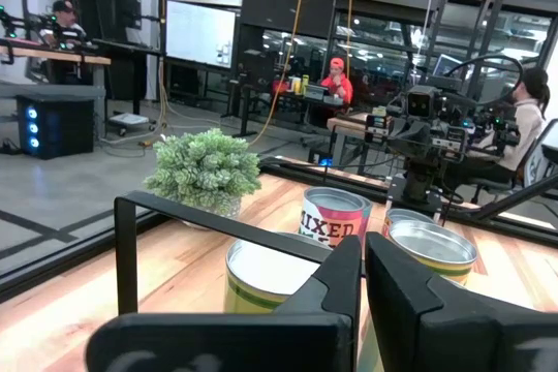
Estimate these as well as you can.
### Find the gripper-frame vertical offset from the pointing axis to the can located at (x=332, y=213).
Down: 51 millimetres.

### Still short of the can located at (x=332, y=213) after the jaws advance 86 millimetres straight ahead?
Yep.

